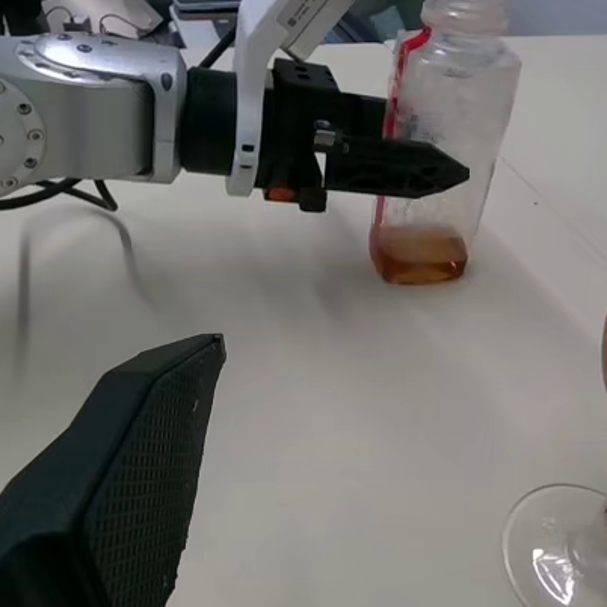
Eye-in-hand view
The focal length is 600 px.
The drink at 411,254 — real length? Answer: 2.4 in
I'm about to grab the drink at 411,254. How wide is it? Answer: 1.4 in
Compare the depth of the bottle at 455,70 and the drink at 411,254. Which is farther? Answer: the drink
Judging from the image, how far is the bottle at 455,70 from the drink at 411,254? Answer: 4.3 in
